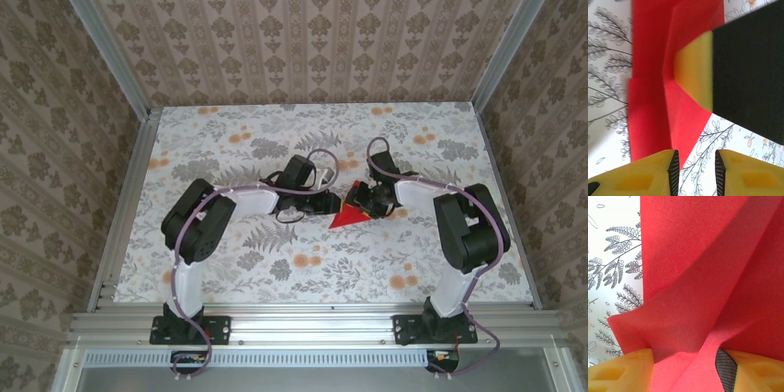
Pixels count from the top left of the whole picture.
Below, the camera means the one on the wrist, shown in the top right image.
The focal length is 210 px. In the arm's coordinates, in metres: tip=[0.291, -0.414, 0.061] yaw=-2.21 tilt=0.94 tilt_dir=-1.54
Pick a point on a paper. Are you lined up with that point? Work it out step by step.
Paper: at (650, 114)
Going straight down, the gripper lands at: (646, 144)
Offset right in the picture ≈ 0.001 m
Offset up in the picture ≈ 0.018 m
Picture right, in the arm's axes = (cos(yaw), sin(yaw)) = (cos(-2.21), sin(-2.21)) = (-0.597, -0.803)
Picture up, in the arm's axes = (-sin(yaw), cos(yaw)) = (0.803, -0.597)
Move = offset right × picture right + offset up × picture up = 0.001 × (-0.597, -0.803) + 0.018 × (0.803, -0.597) = (0.014, -0.012) m
New position = tip + move = (0.291, -0.414) + (0.014, -0.012) = (0.305, -0.426) m
Length of the move = √(0.014² + (-0.012)²) = 0.018 m
Lined up (within 0.02 m)? 0.018 < 0.02, so yes
